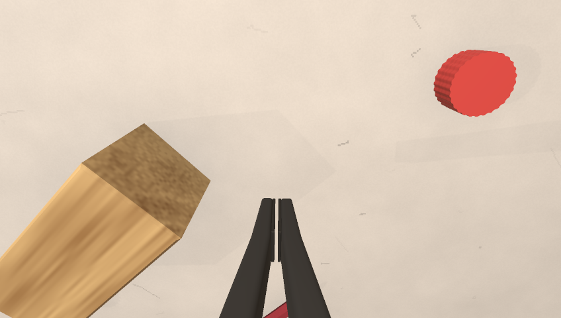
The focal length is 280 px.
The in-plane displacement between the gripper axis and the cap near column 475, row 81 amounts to eight centimetres right and five centimetres up.
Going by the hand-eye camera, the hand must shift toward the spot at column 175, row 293 down.
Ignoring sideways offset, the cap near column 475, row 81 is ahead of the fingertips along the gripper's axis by three centimetres.
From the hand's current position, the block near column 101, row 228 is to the left.
